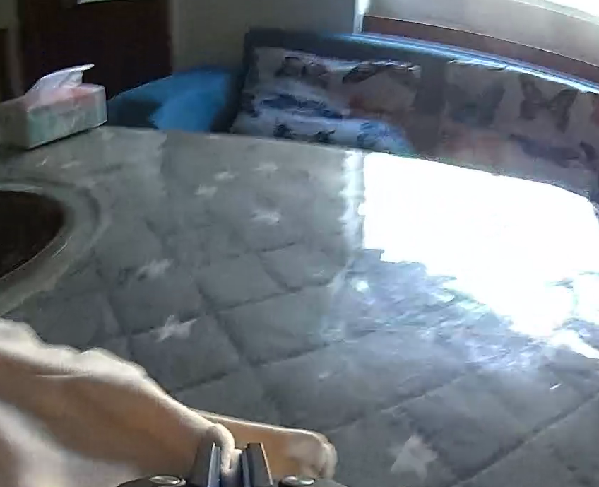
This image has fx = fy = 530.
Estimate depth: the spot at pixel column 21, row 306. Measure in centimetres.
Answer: 29.7 cm
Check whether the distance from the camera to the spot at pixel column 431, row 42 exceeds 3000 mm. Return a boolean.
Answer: false
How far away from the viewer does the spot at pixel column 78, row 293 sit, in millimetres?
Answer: 313 mm
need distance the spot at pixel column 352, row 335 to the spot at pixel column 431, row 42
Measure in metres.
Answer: 2.098 m
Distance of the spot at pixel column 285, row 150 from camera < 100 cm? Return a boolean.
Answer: true
